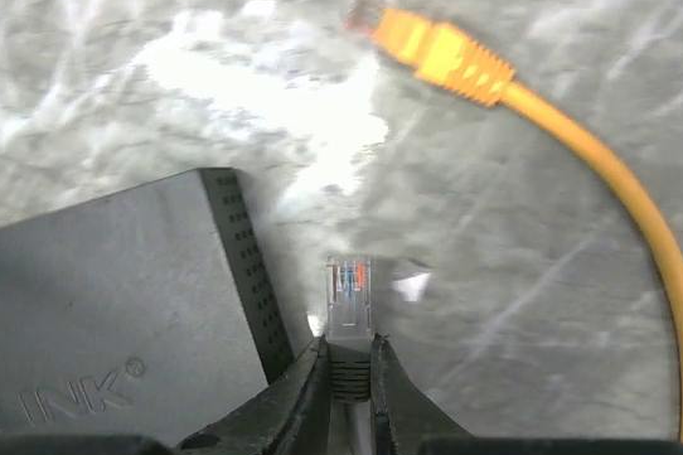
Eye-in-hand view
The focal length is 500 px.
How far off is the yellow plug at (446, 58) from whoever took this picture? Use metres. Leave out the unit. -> 0.121
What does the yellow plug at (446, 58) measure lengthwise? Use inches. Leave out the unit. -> 1.5
